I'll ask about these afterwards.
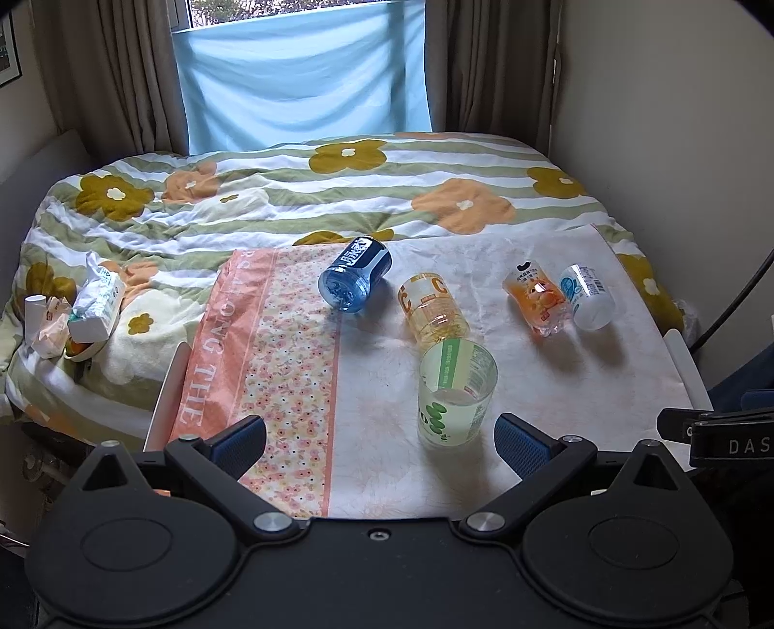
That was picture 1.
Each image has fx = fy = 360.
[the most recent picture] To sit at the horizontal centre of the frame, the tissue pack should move right.
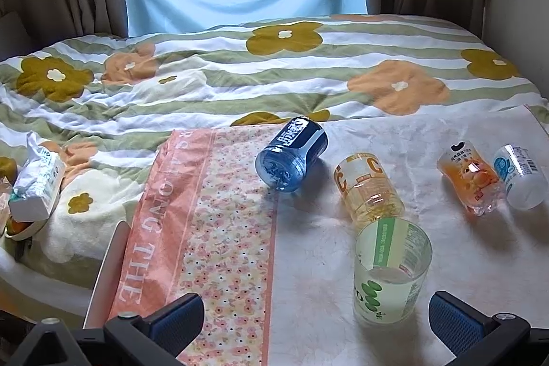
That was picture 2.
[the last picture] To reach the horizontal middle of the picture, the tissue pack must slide right.
